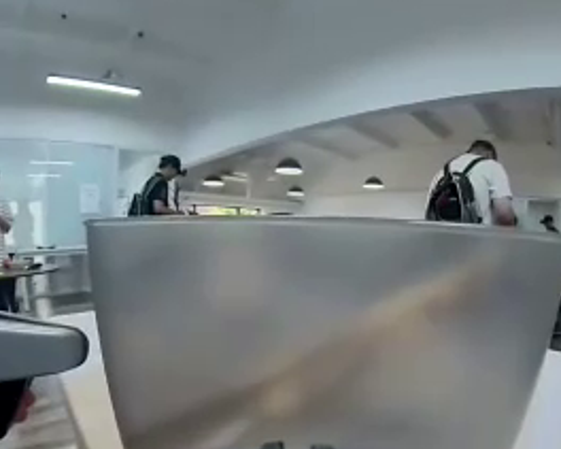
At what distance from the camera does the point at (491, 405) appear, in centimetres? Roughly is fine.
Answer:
15 cm
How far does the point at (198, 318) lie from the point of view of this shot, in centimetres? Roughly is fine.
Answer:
19 cm
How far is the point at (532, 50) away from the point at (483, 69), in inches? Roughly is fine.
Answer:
18 in
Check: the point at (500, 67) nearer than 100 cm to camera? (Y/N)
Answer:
N
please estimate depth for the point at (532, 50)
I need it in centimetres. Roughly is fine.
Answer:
220 cm
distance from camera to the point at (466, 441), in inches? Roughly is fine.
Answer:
6 in
